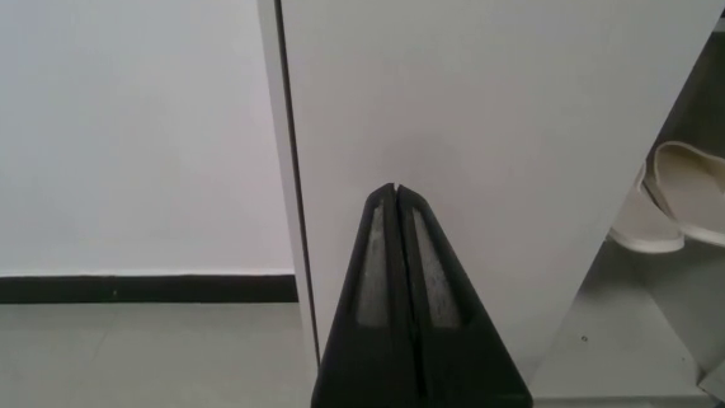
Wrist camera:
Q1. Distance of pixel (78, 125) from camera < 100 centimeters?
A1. Yes.

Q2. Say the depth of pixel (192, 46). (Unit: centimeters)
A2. 53.5 centimeters.

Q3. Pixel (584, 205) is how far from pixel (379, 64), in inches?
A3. 7.9 inches.

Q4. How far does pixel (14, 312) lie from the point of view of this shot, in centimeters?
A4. 80.5 centimeters.

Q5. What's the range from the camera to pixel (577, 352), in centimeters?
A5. 59.0 centimeters.

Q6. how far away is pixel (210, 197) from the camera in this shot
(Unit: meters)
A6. 0.676 meters.

